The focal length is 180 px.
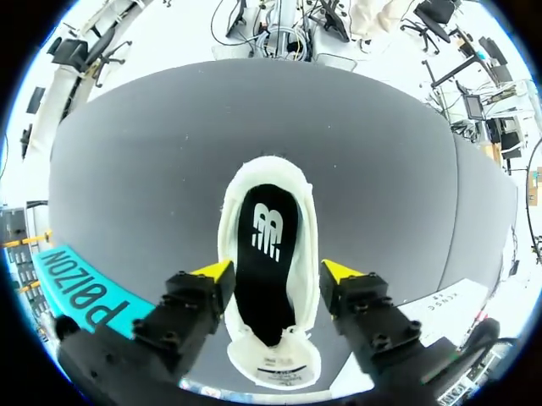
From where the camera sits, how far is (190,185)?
0.704 feet

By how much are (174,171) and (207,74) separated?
0.156 metres

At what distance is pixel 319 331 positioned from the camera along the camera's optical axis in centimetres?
22.5

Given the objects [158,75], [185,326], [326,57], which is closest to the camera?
[185,326]

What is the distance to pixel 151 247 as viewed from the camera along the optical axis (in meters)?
0.216

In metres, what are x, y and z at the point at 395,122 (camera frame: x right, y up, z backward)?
(0.192, 0.122, -0.215)

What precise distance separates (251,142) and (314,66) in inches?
6.25

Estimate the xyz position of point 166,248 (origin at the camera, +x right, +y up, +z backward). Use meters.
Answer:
(-0.156, -0.071, -0.216)

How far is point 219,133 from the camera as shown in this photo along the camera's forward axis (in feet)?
0.699

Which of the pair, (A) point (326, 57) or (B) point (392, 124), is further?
(A) point (326, 57)

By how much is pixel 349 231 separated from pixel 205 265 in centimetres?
19.8

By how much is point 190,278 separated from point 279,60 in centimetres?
29.0

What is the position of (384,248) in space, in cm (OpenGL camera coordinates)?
(16.4, -7.3, -22.1)

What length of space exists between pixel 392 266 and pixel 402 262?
23 millimetres

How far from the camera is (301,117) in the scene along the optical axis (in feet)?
0.700

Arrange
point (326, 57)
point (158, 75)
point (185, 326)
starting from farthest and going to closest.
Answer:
1. point (326, 57)
2. point (158, 75)
3. point (185, 326)

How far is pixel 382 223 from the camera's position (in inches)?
8.65

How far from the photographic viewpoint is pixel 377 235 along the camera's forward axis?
0.220 meters

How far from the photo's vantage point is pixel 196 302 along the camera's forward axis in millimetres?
70

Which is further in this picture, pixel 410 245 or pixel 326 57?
pixel 326 57

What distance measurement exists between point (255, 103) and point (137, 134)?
0.648 ft

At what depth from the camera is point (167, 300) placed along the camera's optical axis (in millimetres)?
67
